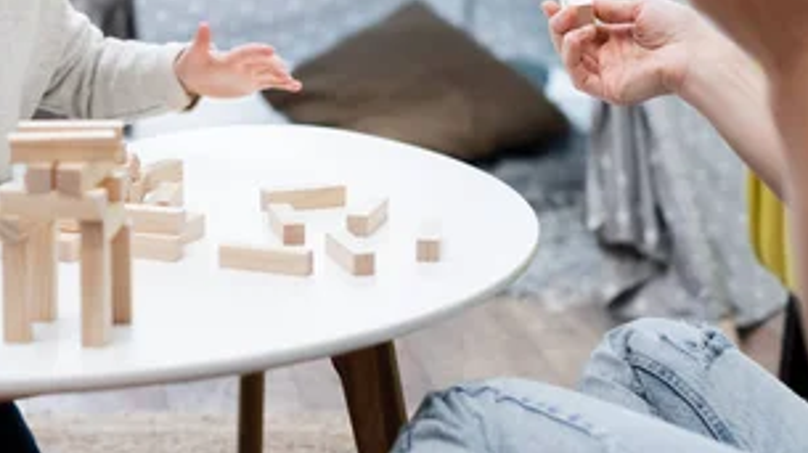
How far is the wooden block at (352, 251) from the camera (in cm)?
124.4
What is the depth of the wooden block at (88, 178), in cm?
108.2
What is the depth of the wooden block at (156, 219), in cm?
129.2
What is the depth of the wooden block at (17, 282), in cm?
109.4
